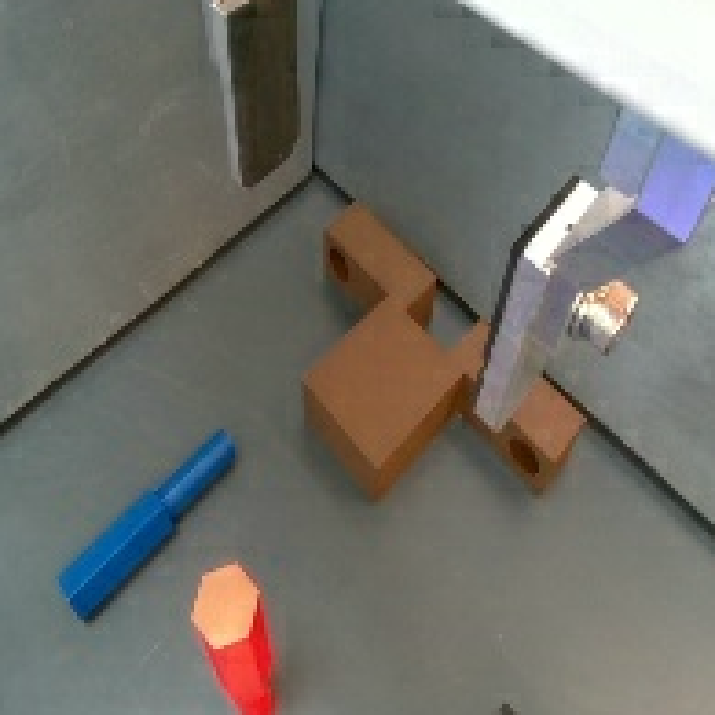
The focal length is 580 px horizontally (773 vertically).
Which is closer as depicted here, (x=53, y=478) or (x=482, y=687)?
(x=482, y=687)

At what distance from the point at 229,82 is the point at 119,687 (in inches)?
8.65

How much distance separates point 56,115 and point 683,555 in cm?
40.1

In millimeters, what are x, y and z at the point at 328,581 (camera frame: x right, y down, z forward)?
(-15, 87, 296)

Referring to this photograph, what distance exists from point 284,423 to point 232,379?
0.04 m

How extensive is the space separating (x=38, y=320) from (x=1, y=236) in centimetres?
4.1

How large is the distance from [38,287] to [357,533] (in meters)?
0.22

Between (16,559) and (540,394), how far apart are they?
290mm

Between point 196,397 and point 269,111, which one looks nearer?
point 269,111

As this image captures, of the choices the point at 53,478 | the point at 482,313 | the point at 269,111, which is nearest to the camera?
the point at 269,111

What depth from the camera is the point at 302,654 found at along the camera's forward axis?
0.28m

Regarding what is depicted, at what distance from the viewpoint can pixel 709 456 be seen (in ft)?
1.02

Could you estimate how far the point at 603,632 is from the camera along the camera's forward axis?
0.29m

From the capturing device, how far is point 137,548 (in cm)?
28.4

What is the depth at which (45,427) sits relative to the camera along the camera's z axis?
332 mm

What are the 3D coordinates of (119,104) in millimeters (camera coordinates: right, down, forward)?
(-150, -119, 356)

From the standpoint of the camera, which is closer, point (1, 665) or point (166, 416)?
point (1, 665)

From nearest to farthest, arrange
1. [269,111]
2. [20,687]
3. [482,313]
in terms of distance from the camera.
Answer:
[269,111]
[20,687]
[482,313]

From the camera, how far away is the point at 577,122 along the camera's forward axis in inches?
13.75

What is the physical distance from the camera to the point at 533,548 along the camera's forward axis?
1.013ft

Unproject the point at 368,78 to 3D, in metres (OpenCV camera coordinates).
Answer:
(0.008, -0.151, 0.419)

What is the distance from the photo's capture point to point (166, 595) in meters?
0.29

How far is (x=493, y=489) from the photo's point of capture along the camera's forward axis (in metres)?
0.32
